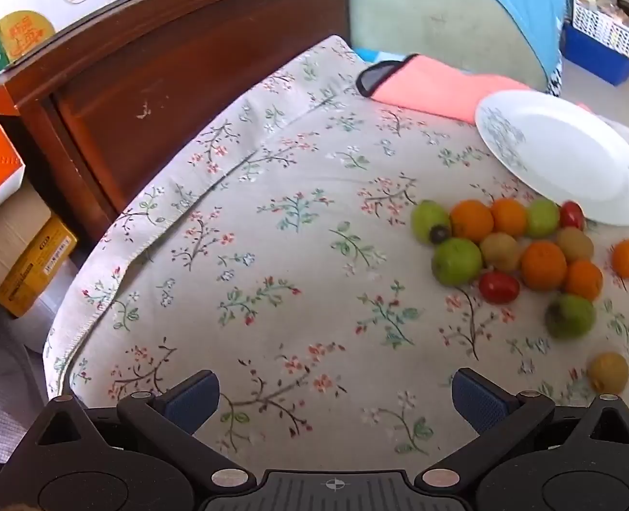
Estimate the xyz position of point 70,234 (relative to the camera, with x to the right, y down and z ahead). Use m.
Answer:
(-0.306, -0.032, 0.377)

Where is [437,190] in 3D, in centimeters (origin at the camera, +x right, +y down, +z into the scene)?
(9.6, -5.3, 27.1)

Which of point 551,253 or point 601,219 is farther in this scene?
point 601,219

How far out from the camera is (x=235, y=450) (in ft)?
0.554

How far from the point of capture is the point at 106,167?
26.2 cm

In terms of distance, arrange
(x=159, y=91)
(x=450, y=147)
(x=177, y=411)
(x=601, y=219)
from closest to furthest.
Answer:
(x=177, y=411)
(x=601, y=219)
(x=159, y=91)
(x=450, y=147)

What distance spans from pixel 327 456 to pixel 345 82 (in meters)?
0.414

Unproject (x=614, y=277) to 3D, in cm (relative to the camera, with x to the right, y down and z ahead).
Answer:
(22.4, 1.1, 20.1)

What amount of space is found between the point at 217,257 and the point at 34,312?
0.290 meters

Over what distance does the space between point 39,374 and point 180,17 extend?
0.425 meters

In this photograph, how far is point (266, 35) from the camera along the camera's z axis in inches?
13.72

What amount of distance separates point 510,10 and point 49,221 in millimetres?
634

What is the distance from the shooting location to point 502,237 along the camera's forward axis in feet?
0.682

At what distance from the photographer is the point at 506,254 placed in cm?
20.3

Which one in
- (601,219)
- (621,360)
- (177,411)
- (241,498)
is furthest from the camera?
(601,219)

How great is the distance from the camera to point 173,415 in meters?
0.098

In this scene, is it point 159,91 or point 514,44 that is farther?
point 514,44

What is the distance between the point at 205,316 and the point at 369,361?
0.108m

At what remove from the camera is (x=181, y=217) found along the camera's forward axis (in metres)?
0.292

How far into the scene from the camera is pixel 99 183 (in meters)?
0.268

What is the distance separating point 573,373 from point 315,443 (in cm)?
15.9

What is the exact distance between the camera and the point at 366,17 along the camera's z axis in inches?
18.66

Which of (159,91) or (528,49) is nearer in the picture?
(159,91)
